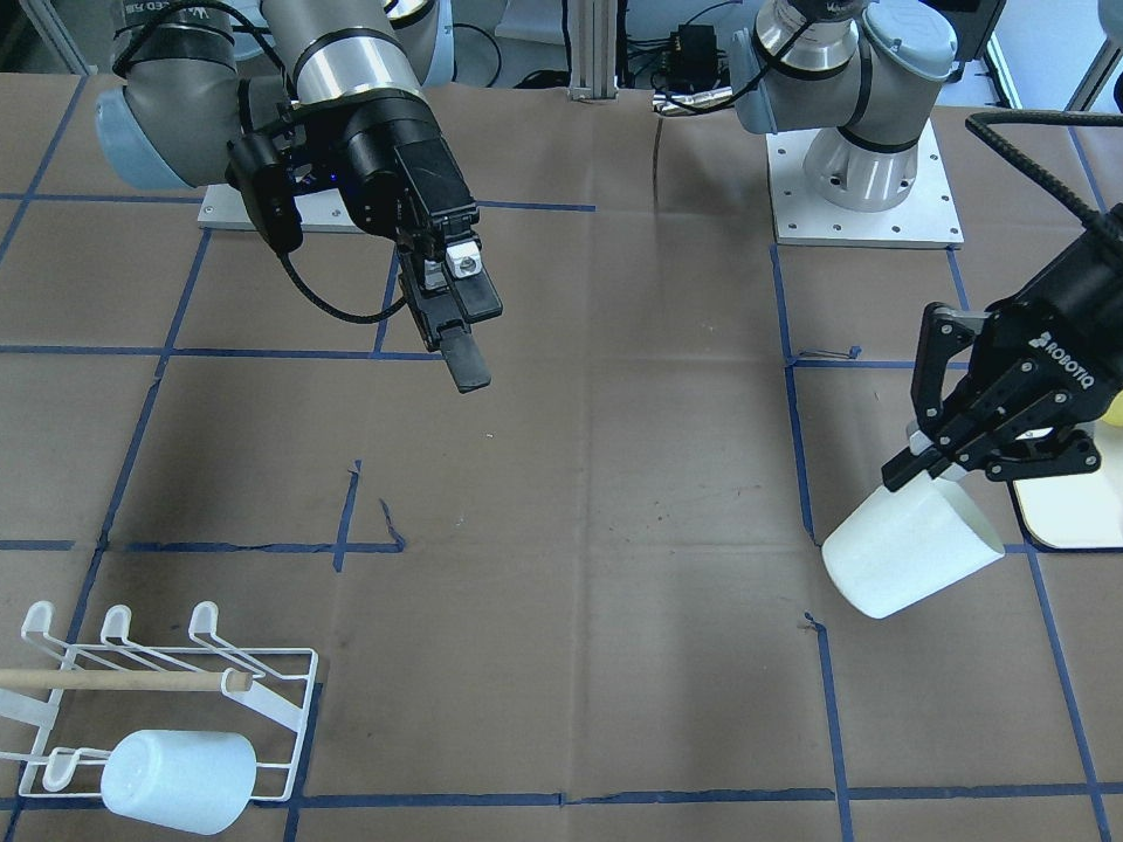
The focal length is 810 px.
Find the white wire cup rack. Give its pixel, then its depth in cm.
(102, 697), 75.3 cm
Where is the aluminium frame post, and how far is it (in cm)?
(592, 23), 109.0 cm
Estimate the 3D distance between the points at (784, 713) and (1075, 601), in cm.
33.7
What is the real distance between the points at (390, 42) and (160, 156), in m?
0.210
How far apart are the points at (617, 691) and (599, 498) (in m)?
0.204
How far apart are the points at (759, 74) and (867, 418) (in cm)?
40.8
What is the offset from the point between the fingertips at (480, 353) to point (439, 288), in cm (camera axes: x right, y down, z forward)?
-3.2, -4.4, 2.7
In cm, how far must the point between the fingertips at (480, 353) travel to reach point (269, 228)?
15.9
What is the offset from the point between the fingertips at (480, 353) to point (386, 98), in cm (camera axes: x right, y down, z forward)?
-6.1, -15.9, 1.4
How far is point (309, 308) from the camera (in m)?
0.984
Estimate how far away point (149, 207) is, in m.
1.054
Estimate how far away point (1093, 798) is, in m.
0.755
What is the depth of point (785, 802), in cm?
74.0
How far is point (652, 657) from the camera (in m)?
0.800
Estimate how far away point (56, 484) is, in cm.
86.4
